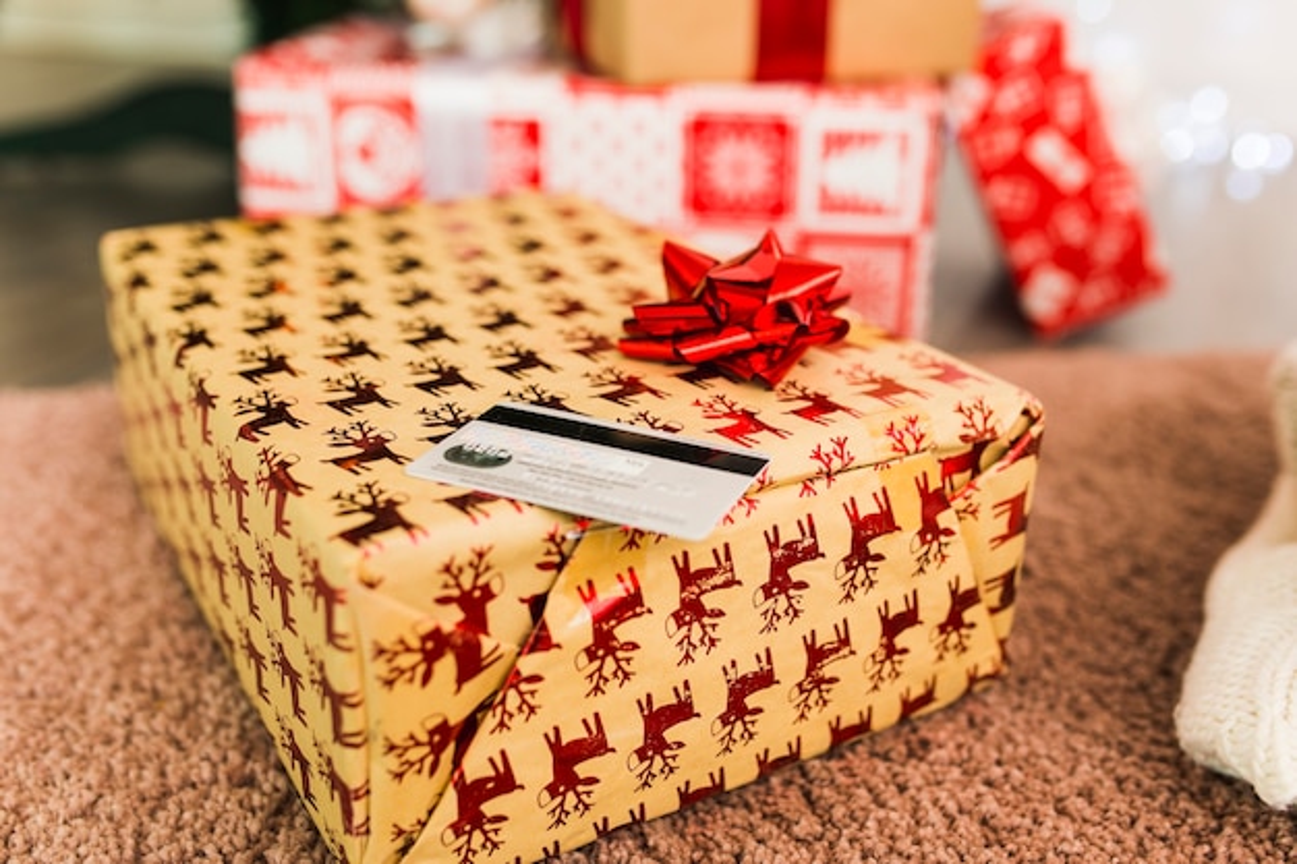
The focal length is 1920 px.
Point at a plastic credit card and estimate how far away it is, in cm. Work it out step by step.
Location: (593, 469)
Endpoints: (419, 456), (746, 490)
Size in pixels = sqrt((746 - 419)^2 + (490 - 456)^2) = 329 px
Actual size ≈ 8.7 cm
Depth = focal length * actual size / size in pixels = 1920 * 8.7 / 329 = 50.8 cm
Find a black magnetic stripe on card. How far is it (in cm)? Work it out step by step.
Location: (624, 440)
Endpoints: (481, 415), (763, 467)
Size in pixels = sqrt((763 - 481)^2 + (467 - 415)^2) = 287 px
Actual size ≈ 7.8 cm
Depth = focal length * actual size / size in pixels = 1920 * 7.8 / 287 = 52.2 cm
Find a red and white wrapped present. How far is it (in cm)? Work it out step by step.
Location: (601, 150)
Endpoints: (241, 100), (931, 193)
Size in pixels = sqrt((931 - 241)^2 + (193 - 100)^2) = 696 px
Actual size ≈ 31.2 cm
Depth = focal length * actual size / size in pixels = 1920 * 31.2 / 696 = 86.1 cm
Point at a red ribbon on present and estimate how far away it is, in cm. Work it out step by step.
Location: (740, 311)
Endpoints: (624, 324), (846, 299)
Size in pixels = sqrt((846 - 624)^2 + (324 - 299)^2) = 223 px
Actual size ≈ 6.7 cm
Depth = focal length * actual size / size in pixels = 1920 * 6.7 / 223 = 57.7 cm
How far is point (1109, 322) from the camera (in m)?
1.01
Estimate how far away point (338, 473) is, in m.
0.50
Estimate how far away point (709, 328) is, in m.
0.58
